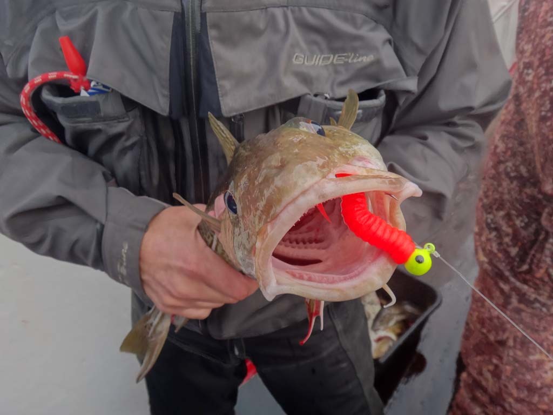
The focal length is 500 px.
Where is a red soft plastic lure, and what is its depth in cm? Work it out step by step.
Position in the image: (375, 227)
Edge pixels: (336, 176), (408, 257)
Span in the image = sqrt((408 - 336)^2 + (257 - 176)^2) = 108 px
Physical span ≈ 8.3 cm
Depth = focal length * physical span / span in the image = 500 * 8.3 / 108 = 38.4 cm
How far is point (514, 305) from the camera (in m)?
0.74
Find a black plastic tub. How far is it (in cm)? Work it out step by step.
Position in the image: (411, 335)
Edge pixels: (384, 400), (422, 276)
Span in the image = sqrt((422 - 384)^2 + (400 - 276)^2) = 130 px
Physical span ≈ 29.4 cm
Depth = focal length * physical span / span in the image = 500 * 29.4 / 130 = 113.1 cm
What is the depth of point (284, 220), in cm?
37.8
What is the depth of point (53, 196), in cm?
61.3
